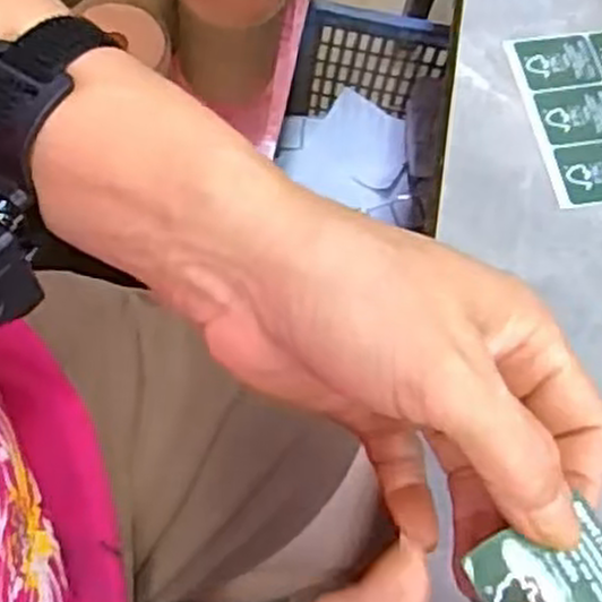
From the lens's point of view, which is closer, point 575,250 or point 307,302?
point 307,302

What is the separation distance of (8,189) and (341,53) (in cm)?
82.2

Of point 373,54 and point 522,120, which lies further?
point 373,54

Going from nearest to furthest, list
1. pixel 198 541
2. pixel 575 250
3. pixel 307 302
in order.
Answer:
pixel 307 302 → pixel 575 250 → pixel 198 541

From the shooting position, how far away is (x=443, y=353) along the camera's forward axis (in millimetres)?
230

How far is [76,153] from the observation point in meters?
0.262

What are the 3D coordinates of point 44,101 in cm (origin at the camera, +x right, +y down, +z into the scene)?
(-8.0, -6.2, 26.0)

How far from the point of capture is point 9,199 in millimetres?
274

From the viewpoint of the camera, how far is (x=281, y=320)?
24.6cm

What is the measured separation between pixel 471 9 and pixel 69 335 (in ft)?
0.958

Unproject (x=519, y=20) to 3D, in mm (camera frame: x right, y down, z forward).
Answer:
(123, -158, 474)

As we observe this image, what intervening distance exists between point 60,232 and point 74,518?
0.164 meters

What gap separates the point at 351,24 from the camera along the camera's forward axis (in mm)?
988

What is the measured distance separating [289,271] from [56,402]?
8.53 inches

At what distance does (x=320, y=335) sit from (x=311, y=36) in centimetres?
85.5

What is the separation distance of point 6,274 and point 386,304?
11.9 centimetres

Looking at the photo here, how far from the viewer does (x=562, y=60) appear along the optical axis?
0.468 meters

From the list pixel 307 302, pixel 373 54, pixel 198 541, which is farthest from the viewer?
pixel 373 54

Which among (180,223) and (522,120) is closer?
(180,223)

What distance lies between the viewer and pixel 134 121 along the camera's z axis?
258 millimetres

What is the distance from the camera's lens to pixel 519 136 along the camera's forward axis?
0.454m

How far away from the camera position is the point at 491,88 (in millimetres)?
462

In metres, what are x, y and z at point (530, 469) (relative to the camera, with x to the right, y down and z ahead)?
(0.059, 0.042, 0.237)
